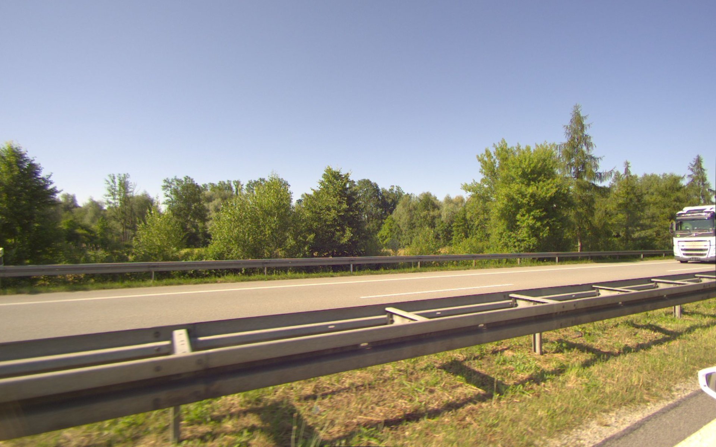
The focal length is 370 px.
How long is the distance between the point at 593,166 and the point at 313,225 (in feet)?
86.5

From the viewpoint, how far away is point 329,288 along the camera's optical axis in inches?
428

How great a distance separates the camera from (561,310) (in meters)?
4.26

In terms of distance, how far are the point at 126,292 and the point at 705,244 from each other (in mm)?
33854

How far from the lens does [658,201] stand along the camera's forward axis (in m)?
41.1

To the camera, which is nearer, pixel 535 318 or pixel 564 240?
pixel 535 318

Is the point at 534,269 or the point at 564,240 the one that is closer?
the point at 534,269

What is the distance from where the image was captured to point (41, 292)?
10.3 m

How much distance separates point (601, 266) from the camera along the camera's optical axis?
753 inches

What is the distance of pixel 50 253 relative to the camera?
14.7 meters

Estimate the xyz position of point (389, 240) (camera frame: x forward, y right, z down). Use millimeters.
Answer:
(22361, 1718, 854)

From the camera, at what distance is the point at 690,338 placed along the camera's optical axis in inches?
196

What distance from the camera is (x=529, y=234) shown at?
2706 centimetres

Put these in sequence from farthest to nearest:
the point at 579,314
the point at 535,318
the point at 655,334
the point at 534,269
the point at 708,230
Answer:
the point at 708,230 > the point at 534,269 > the point at 655,334 > the point at 579,314 > the point at 535,318

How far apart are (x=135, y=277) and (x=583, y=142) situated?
115ft

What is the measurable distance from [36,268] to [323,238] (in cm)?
1123

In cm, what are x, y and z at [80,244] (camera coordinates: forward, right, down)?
(1435, -1094, 68)

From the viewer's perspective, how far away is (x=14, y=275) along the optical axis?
1289cm

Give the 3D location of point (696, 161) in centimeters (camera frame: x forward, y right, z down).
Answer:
(4663, 4258, -795)

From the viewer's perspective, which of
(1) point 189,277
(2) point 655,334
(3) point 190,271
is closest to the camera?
(2) point 655,334

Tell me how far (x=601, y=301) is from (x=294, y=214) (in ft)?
47.2

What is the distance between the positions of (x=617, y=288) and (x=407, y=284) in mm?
6375

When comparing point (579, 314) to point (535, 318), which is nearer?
point (535, 318)
